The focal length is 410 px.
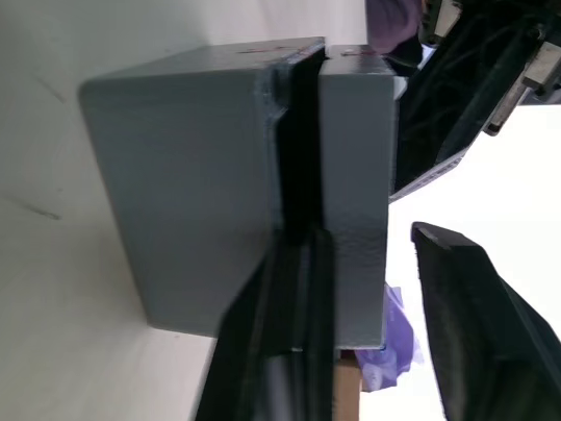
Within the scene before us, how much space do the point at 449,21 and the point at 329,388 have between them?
13.3 centimetres

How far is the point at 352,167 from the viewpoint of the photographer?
8.2cm

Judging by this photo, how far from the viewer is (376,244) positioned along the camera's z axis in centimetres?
8.9

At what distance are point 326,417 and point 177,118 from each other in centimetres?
5.9

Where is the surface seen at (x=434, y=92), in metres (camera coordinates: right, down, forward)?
(0.047, -0.036, 0.122)

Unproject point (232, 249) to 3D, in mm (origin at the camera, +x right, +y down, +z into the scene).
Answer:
(-10, 9, 90)

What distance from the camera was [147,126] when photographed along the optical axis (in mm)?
79

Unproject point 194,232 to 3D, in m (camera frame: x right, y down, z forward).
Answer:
(-0.019, 0.005, 0.090)

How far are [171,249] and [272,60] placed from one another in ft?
0.15

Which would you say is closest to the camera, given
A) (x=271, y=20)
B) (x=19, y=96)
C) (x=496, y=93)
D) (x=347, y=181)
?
(x=19, y=96)

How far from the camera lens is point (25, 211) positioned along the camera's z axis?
2.63 inches

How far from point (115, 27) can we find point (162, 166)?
0.03m

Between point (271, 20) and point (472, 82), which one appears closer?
point (472, 82)

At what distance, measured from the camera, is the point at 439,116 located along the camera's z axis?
0.12 metres

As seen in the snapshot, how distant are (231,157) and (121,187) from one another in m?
0.03

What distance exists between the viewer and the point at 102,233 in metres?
0.09

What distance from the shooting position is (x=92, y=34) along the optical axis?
7.9 cm

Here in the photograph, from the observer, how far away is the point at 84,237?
8.2 centimetres

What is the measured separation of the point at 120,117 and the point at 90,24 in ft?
0.06

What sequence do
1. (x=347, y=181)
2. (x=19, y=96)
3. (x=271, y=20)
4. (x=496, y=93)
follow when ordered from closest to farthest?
(x=19, y=96)
(x=347, y=181)
(x=496, y=93)
(x=271, y=20)

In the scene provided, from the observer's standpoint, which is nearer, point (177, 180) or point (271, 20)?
point (177, 180)

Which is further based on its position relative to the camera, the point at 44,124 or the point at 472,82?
the point at 472,82

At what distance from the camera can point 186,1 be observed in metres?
0.11
